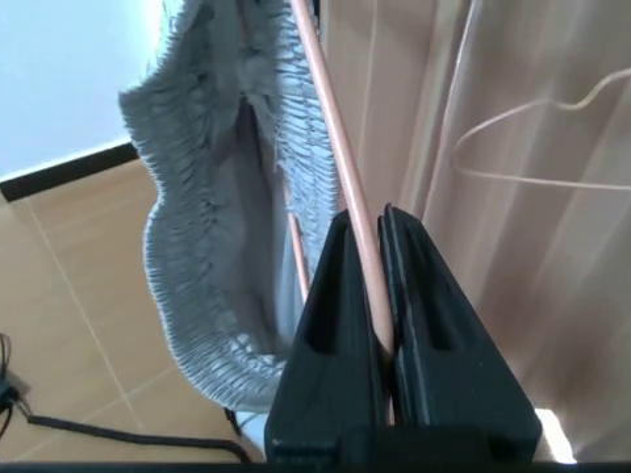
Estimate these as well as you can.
Camera distance of the point at 19,434, in cm? Digits only.
110

Let me know the depth of the point at 107,343. Report lengths in cm. Digits only.
128

Is the point at 63,108 in front of the point at 17,448, as seen from the camera?
no

Could you work out the distance between the point at 395,192 and the point at 17,448, in cm? Digits only.
112

Next, the distance between the point at 126,44 and the point at 19,434. Report lengths in cm. Digits only.
146

